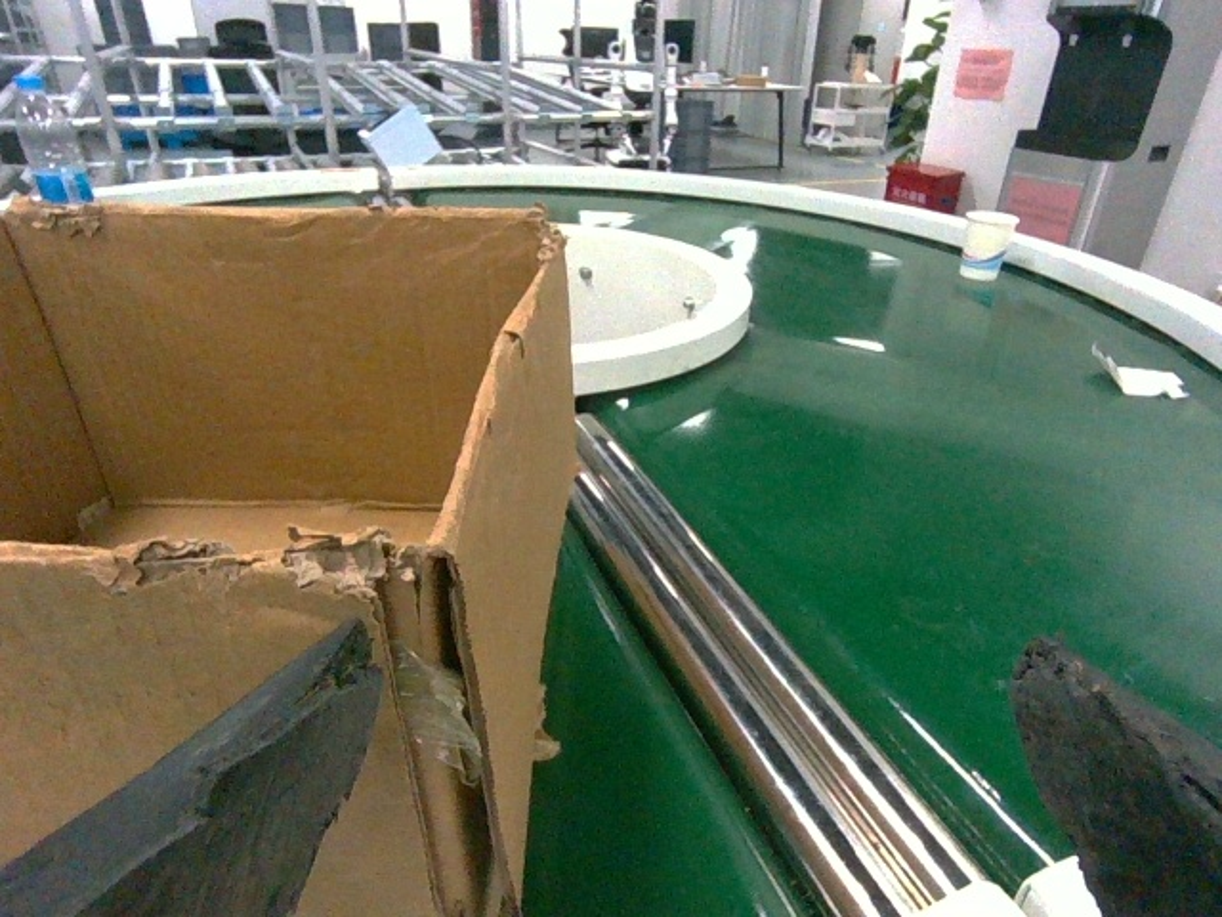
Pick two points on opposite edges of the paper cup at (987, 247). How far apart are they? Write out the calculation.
Actual size: about 9.4 cm
Edges: (983, 279), (993, 213)
Apparent size = sqrt((993 - 983)^2 + (279 - 213)^2) = 67 px
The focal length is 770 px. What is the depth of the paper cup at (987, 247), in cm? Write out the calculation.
Depth = focal length * actual size / apparent size = 770 * 9.4 / 67 = 108.0 cm
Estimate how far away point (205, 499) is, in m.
0.507
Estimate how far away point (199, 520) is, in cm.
49.4
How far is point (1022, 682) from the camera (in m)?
0.096
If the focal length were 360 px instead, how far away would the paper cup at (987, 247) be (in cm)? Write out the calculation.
Depth = focal length * actual size / apparent size = 360 * 9.4 / 67 = 50.5 cm
